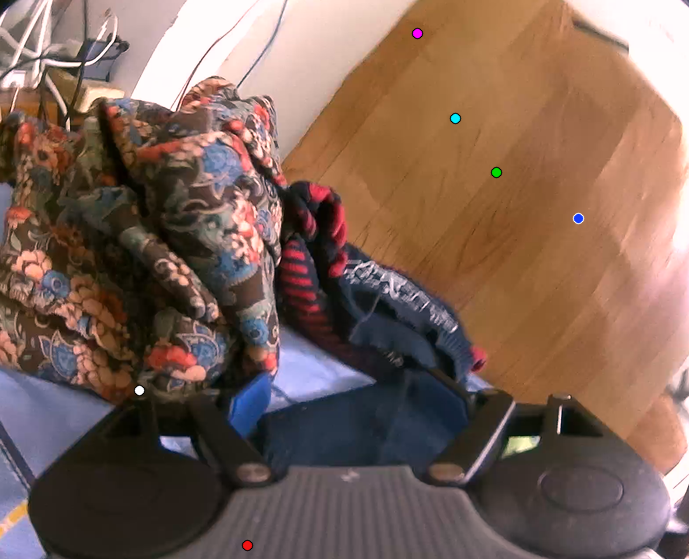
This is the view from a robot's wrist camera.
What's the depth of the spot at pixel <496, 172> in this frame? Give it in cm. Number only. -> 37.1
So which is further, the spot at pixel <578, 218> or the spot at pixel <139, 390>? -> spot at pixel <578, 218>
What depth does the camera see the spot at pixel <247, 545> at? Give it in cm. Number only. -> 3.8
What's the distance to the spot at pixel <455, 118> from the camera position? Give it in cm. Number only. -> 36.6
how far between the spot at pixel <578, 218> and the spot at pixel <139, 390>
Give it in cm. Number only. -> 49.2
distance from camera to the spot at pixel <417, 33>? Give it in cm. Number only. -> 34.5
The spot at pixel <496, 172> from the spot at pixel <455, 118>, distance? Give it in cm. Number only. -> 8.6
